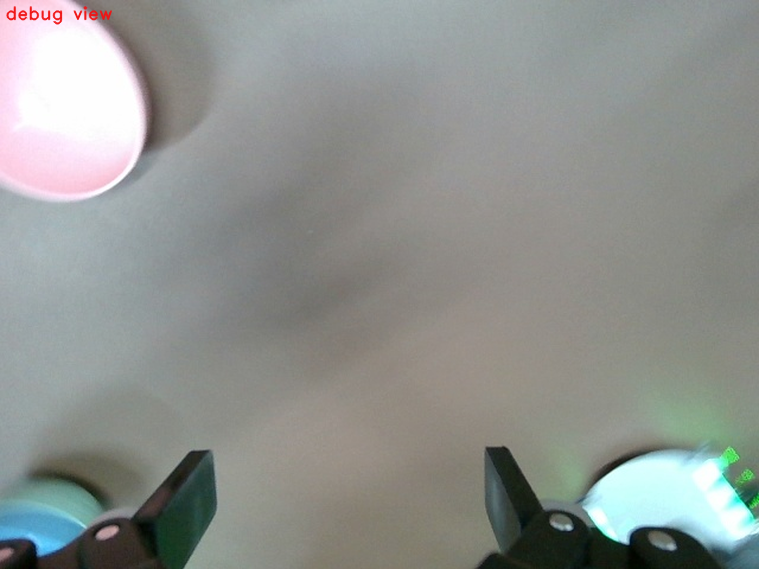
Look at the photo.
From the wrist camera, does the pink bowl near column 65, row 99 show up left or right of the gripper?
left

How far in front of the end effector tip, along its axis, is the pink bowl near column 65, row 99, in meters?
0.196

